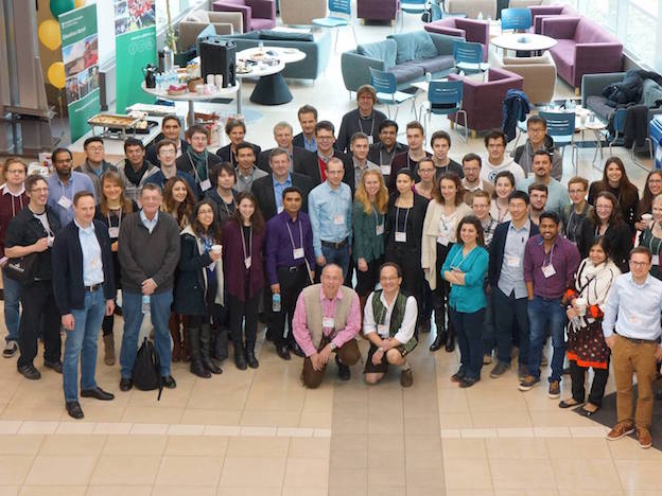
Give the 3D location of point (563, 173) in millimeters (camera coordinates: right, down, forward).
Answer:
(2861, -919, 14093)

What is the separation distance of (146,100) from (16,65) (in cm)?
320

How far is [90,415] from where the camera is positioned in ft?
27.5

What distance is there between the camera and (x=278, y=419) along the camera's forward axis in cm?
836

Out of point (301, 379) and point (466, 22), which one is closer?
point (301, 379)

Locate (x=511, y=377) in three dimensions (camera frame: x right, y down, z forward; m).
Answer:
(1.40, 1.01, 8.90)

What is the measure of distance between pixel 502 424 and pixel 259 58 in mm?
9786

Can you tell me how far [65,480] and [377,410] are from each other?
2.28 metres

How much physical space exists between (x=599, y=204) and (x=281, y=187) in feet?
8.33

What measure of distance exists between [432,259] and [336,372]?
116 centimetres

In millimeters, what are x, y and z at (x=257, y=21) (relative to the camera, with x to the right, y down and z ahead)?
(-1337, -4113, 21038)

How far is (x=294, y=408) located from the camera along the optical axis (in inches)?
335

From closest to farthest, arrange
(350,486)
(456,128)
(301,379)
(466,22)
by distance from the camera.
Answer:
(350,486) → (301,379) → (456,128) → (466,22)

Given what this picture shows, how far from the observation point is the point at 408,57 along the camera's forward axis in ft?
60.9

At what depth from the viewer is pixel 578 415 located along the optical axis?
328 inches

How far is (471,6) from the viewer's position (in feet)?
77.2

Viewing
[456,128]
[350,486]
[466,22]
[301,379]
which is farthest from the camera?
[466,22]

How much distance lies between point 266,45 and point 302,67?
2.18ft

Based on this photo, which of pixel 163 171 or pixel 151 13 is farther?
pixel 151 13

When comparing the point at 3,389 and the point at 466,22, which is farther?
the point at 466,22

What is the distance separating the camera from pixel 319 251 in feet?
30.0

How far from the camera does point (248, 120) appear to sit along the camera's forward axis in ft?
53.9

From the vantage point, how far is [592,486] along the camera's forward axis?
7.42 metres
